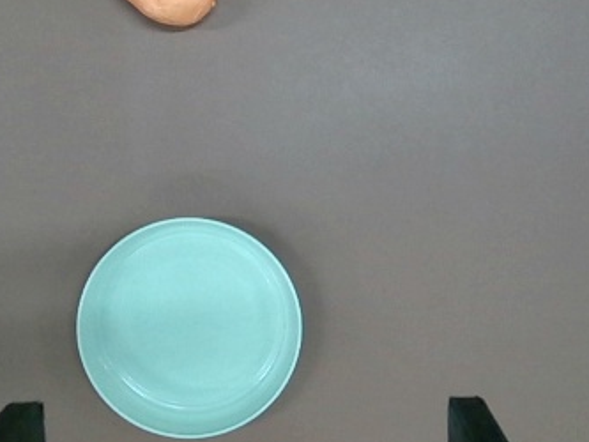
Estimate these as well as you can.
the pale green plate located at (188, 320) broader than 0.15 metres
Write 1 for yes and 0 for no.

1

